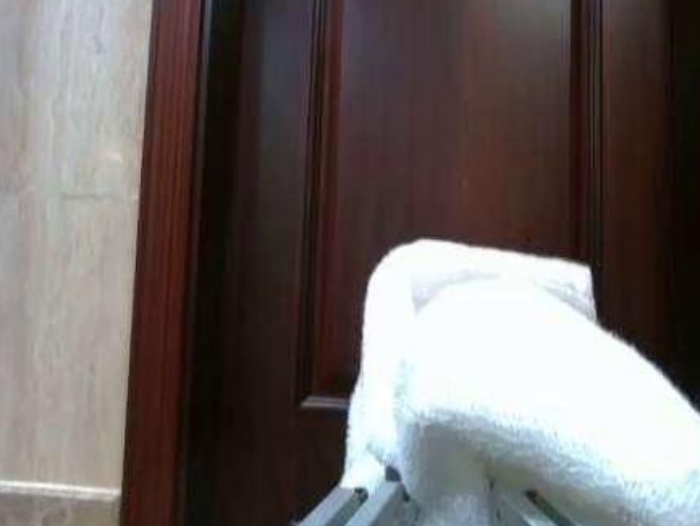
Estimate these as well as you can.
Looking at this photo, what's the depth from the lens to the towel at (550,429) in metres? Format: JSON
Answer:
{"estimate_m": 0.156}
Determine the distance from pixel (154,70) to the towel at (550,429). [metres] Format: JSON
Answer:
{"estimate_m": 0.697}
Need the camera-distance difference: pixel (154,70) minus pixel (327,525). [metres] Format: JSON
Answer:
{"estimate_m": 0.594}
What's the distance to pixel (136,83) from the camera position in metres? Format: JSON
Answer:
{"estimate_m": 0.771}
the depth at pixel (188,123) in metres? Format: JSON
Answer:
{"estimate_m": 0.727}
